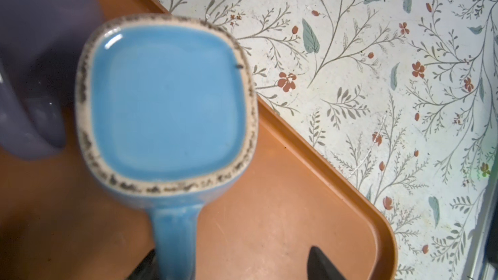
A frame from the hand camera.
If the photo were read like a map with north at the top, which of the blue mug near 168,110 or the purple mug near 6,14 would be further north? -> the purple mug
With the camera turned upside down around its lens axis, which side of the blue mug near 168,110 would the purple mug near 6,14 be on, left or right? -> right
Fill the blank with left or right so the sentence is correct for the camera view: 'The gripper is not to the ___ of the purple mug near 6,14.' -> left
